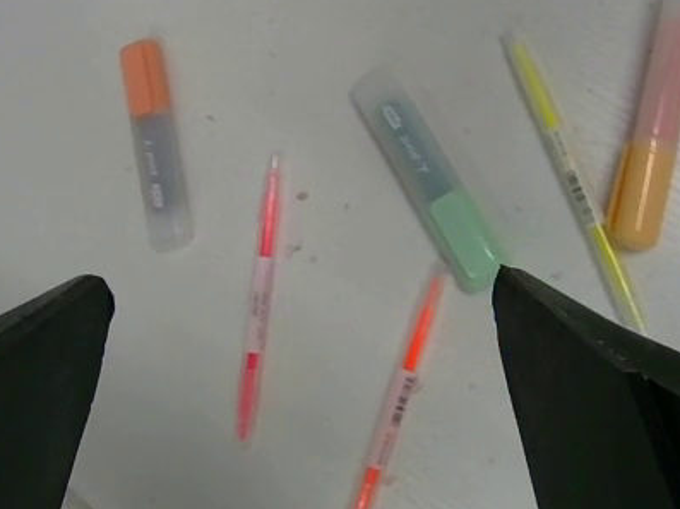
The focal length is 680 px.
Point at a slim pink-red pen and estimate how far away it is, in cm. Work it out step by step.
Position in the image: (261, 290)
Endpoints: (244, 441), (276, 153)
Apparent size = √((276 − 244)² + (441 − 153)²) = 290 px
Physical size ≈ 14.8 cm
Distance = focal length × physical size ÷ apparent size = 680 × 14.8 ÷ 290 = 34.7 cm
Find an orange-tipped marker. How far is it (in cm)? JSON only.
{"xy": [401, 384], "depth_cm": 32.0}
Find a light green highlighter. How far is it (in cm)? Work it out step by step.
Position in the image: (451, 216)
Endpoints: (407, 192), (451, 166)
Apparent size = √((451 − 407)² + (192 − 166)²) = 51 px
Physical size ≈ 2.4 cm
Distance = focal length × physical size ÷ apparent size = 680 × 2.4 ÷ 51 = 32.0 cm
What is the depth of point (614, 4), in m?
0.312
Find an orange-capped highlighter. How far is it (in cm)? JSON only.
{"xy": [646, 170], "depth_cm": 28.4}
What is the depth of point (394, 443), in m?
0.319
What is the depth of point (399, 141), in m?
0.324
